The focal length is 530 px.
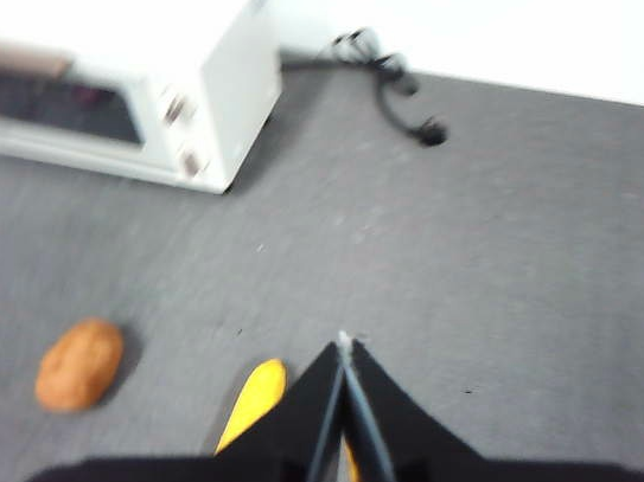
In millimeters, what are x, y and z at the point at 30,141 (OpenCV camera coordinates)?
(-376, -129, 715)

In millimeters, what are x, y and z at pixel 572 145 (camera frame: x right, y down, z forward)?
(360, -138, 760)

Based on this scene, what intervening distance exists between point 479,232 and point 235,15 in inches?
15.05

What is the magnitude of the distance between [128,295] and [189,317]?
0.078 m

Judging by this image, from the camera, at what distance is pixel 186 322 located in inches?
23.28

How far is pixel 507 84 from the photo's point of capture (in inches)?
33.59

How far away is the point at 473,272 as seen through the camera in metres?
0.625

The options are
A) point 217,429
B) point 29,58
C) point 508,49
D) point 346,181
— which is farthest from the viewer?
point 508,49

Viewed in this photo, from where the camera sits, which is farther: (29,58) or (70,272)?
(70,272)

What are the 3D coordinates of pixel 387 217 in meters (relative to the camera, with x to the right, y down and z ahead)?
(0.084, -0.031, 0.683)

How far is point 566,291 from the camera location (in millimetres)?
603

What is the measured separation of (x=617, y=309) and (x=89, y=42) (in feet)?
2.079

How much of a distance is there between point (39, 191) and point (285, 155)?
322 mm

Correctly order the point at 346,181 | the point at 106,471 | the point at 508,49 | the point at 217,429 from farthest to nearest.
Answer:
the point at 508,49
the point at 346,181
the point at 217,429
the point at 106,471

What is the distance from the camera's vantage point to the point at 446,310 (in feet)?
1.944

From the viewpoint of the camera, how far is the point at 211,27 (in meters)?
0.581

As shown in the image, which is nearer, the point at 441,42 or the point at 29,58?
the point at 29,58

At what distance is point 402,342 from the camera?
56.9cm

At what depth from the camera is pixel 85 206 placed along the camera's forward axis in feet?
2.297

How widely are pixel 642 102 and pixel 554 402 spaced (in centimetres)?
54.1

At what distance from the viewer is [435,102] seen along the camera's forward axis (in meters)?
0.828

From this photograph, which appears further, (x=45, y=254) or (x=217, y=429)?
(x=45, y=254)

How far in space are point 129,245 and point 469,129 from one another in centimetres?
49.8
